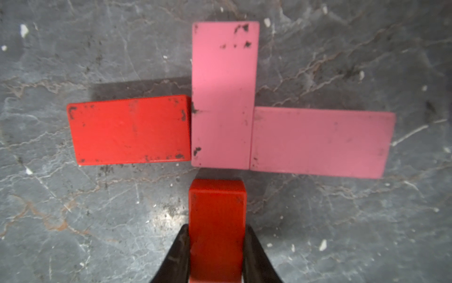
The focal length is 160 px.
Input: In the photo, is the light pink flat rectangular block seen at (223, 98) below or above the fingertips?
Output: Above.
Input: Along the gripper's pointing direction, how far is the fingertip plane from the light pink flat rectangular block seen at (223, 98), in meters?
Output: 0.011 meters.
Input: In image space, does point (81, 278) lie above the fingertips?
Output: No.
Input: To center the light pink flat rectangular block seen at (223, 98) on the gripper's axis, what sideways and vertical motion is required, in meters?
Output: 0.002 meters to the right, 0.072 meters up.
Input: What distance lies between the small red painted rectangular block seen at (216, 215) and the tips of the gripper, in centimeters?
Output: 2.1 centimeters.
